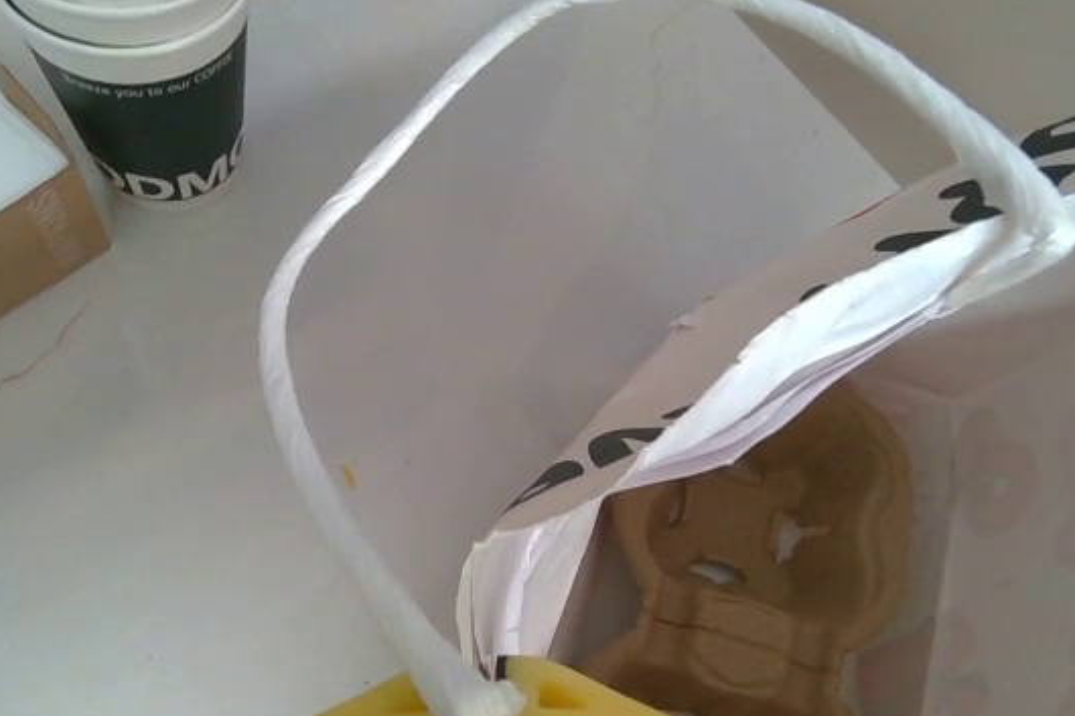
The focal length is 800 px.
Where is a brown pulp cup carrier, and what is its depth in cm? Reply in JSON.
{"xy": [765, 558], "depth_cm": 31.6}
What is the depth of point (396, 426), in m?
0.345
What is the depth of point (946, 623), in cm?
25.2
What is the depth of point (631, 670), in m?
0.281
